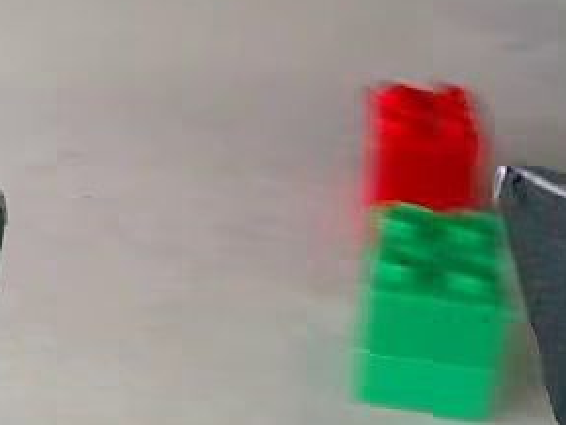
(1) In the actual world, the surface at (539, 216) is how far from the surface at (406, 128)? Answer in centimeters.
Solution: 13.1 centimeters.
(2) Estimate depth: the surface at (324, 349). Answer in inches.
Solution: 8.2 inches.
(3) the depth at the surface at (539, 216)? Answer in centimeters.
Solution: 9.7 centimeters.
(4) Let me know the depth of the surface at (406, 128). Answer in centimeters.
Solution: 22.6 centimeters.
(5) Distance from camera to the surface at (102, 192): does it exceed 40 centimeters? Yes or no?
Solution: No.
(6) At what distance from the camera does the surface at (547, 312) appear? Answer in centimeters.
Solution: 9.6 centimeters.
